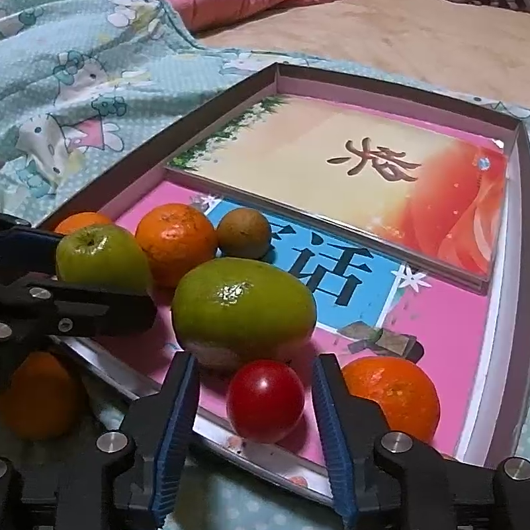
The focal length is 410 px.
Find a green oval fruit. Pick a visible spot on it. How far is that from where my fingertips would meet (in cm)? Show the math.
Where the fingertips would meet: pixel (263, 372), depth ≈ 12.9 cm
Green oval fruit: pixel (239, 312), depth ≈ 13.6 cm
Forward = object depth - fingertip depth = 13.6 - 12.9 = 0.7 cm
Right of the fingertips ≈ -0.8 cm
Down from the fingertips ≈ -1.9 cm
Total distance = sqrt(forward^2 + right^2 + down^2) = sqrt(0.7^2 + (-0.8)^2 + (-1.9)^2) = 2.2 cm
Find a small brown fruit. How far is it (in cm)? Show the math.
Pixel: (242, 231)
Opposite edges: (215, 229), (271, 236)
Span in the image = sqrt((271 - 215)^2 + (236 - 229)^2) = 56 px
True span ≈ 2.7 cm
Depth = focal length * true span / span in the image = 410 * 2.7 / 56 = 19.8 cm
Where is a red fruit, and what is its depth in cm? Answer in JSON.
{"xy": [265, 396], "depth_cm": 12.5}
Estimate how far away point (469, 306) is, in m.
0.177
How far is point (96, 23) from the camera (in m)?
0.416
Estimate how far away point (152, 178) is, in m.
0.257
